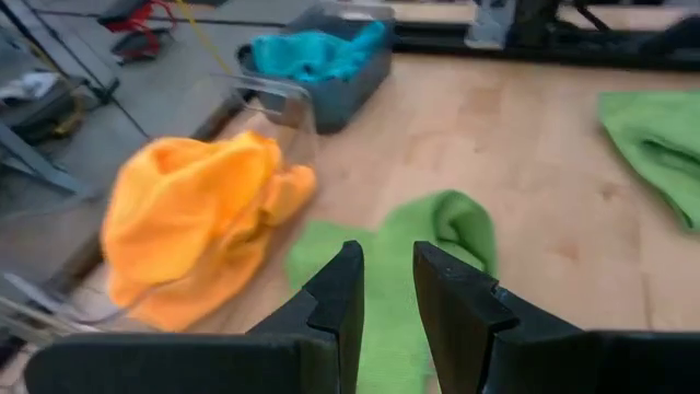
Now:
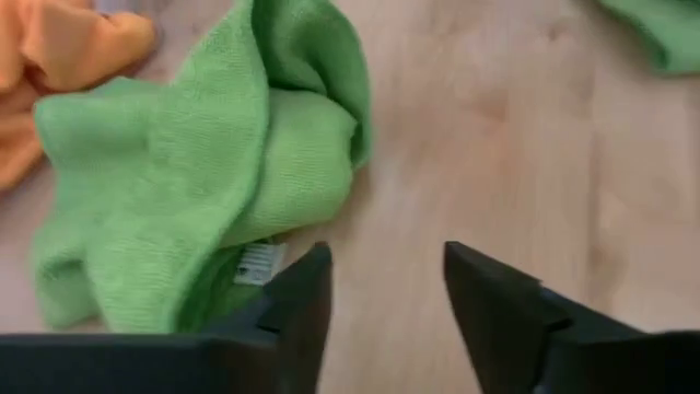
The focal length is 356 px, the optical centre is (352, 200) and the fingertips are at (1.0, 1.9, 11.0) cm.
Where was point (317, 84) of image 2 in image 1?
[454, 236]
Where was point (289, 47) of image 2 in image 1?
[446, 221]
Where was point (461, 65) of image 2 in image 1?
[541, 216]
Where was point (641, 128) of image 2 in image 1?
[680, 273]
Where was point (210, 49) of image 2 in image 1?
[399, 220]
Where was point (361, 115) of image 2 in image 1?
[486, 260]
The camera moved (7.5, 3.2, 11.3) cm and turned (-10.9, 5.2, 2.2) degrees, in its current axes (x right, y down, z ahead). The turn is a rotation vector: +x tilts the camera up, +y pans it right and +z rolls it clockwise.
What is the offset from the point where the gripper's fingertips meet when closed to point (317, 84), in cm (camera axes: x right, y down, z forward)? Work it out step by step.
Same point in image 1: (454, 236)
Lens distortion: small
Without the rotation = (454, 236) rotated by (10.9, -5.2, -2.2) degrees = (420, 165)
Shift in x = 420 - 317 = 103 px
Pixels from centre = 420 - 352 = 68 px
Depth = (focal length * move right - pixels from centre * move ahead) / shift = (356 * 7.5 - 68 * 11.3) / 103 = (2670 - 768.4) / 103 = 1901.6 / 103 = 18.5 cm
Right of the camera = (x - centre x) * depth / focal length = (317 - 352) * 18.5 / 356 = -1.8 cm
Down from the camera = (y - centre y) * depth / focal length = (84 - 200) * 18.5 / 356 = -6.0 cm
From the fingertips = (right, down, depth) - fingertips = (-1.8, -6.0, 18.5) - (1.0, 1.9, 11.0) = (-2.8, -7.9, 7.5) cm
Between the fingers? no
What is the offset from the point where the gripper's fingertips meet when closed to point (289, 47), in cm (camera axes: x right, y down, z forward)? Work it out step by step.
Same point in image 1: (446, 221)
Lens distortion: small
Without the rotation = (446, 221) rotated by (10.9, -5.2, -2.2) degrees = (412, 150)
Shift in x = 412 - 289 = 123 px
Pixels from centre = 412 - 352 = 60 px
Depth = (focal length * move right - pixels from centre * move ahead) / shift = (356 * 7.5 - 60 * 11.3) / 123 = (2670 - 678) / 123 = 1992 / 123 = 16.2 cm
Right of the camera = (x - centre x) * depth / focal length = (289 - 352) * 16.2 / 356 = -2.9 cm
Down from the camera = (y - centre y) * depth / focal length = (47 - 200) * 16.2 / 356 = -7.0 cm
From the fingertips = (right, down, depth) - fingertips = (-2.9, -7.0, 16.2) - (1.0, 1.9, 11.0) = (-3.9, -8.9, 5.2) cm
Between the fingers? no
